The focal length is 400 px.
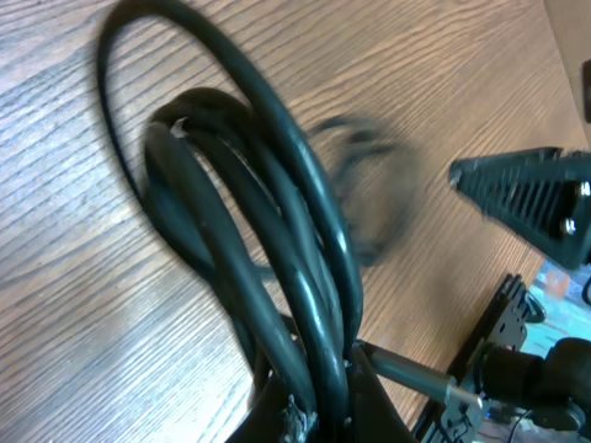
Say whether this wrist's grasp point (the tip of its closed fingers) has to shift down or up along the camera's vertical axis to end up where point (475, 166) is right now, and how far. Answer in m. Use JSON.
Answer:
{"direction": "up", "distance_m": 0.067}

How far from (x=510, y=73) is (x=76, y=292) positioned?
636 millimetres

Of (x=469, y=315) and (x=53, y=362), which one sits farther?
(x=469, y=315)

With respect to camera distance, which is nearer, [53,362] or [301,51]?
[53,362]

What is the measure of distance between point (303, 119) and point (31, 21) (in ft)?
0.683

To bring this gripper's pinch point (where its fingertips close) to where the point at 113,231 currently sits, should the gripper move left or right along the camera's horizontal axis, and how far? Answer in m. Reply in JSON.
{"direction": "left", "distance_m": 0.133}

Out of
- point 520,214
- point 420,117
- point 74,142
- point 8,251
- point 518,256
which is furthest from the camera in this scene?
point 518,256

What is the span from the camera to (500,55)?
57.7 centimetres

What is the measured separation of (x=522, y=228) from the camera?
220mm

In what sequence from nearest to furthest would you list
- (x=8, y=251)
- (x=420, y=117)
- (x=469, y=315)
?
(x=8, y=251), (x=420, y=117), (x=469, y=315)

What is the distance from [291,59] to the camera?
0.374 m

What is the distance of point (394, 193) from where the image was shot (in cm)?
43.9

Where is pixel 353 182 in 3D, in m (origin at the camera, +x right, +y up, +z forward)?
(0.061, 0.040, 0.408)

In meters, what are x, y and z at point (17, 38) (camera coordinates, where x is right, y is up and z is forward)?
(-0.172, 0.114, 0.265)

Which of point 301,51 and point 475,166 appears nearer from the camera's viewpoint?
point 475,166

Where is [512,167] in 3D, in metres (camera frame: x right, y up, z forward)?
(0.125, 0.031, 0.219)

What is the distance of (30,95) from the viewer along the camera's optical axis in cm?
26.7

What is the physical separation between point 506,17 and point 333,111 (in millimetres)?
410

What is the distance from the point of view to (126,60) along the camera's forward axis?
0.977 ft

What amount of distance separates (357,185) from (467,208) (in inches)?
7.64

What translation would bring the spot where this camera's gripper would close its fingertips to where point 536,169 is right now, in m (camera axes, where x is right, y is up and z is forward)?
(0.127, 0.063, 0.117)

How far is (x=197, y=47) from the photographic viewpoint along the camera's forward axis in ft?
1.071

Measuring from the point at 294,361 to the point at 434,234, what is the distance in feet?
1.418

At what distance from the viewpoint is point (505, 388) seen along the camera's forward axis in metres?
0.416

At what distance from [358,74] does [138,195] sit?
0.255 m

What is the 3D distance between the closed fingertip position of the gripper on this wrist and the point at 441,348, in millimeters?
431

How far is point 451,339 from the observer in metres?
0.483
